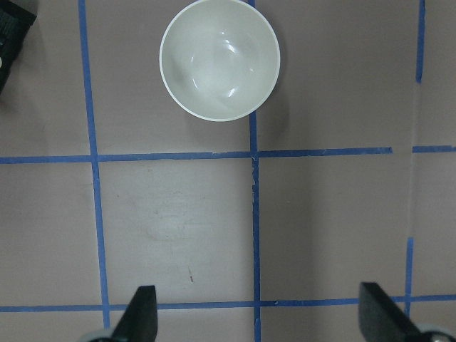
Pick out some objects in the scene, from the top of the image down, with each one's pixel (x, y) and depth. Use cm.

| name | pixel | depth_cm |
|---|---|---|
| black plastic part | [16, 21] | 45.1 |
| white bowl | [219, 60] | 48.0 |

